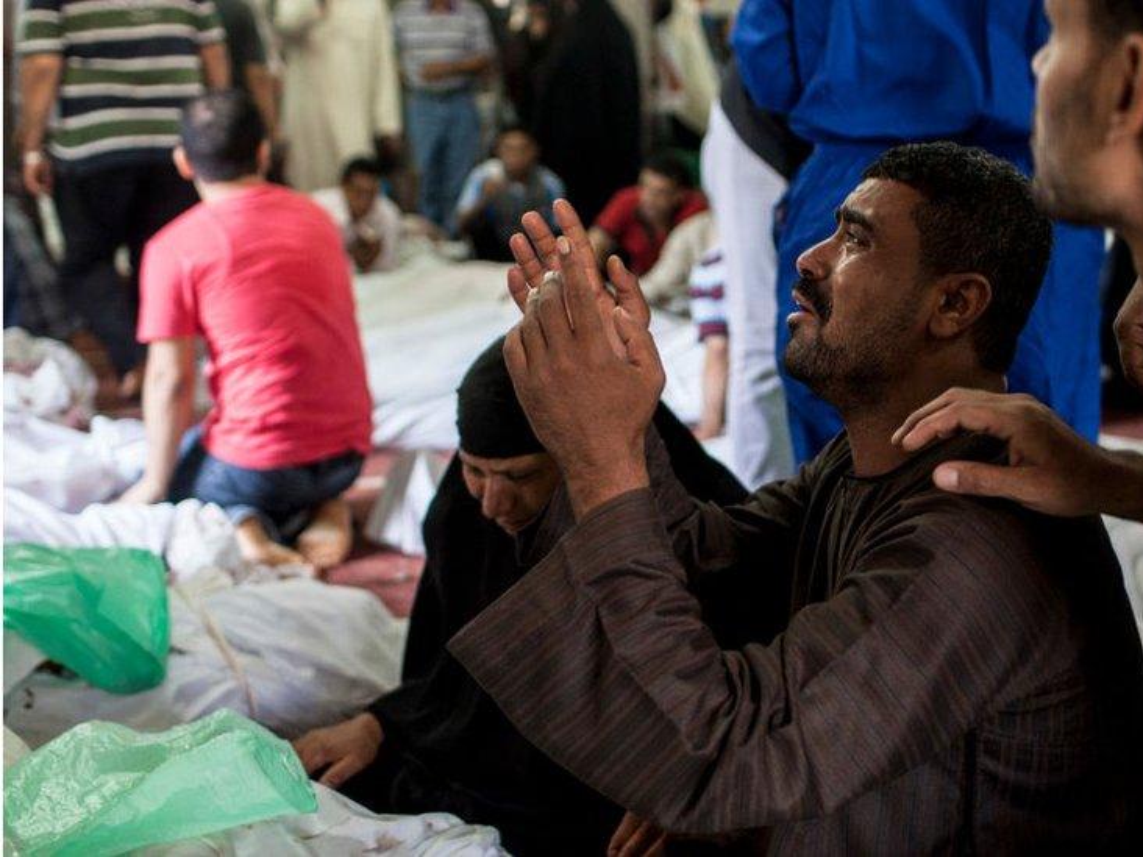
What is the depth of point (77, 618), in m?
2.25
